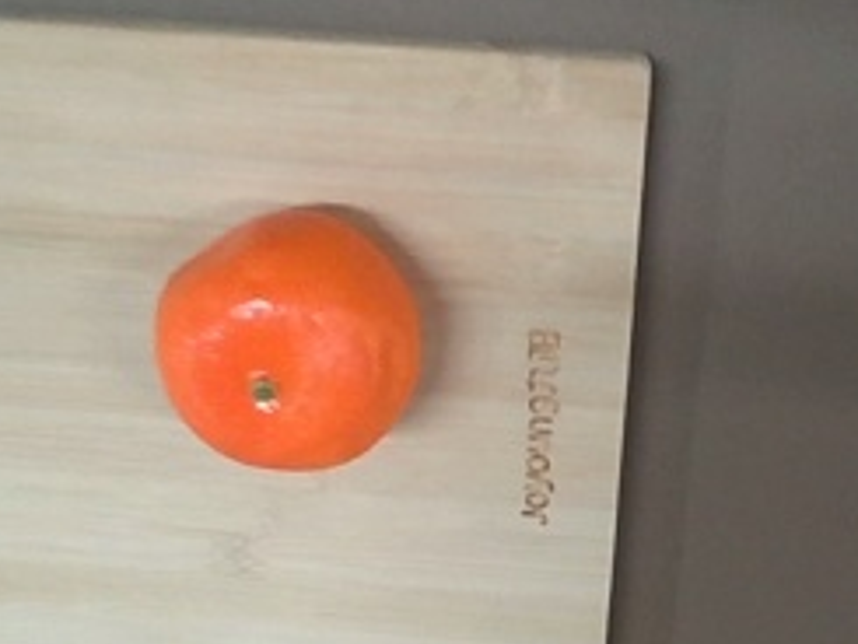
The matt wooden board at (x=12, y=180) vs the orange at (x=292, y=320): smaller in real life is the orange.
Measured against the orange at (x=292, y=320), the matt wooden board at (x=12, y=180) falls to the left in the image.
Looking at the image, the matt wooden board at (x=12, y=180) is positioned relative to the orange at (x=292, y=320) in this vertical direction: up.
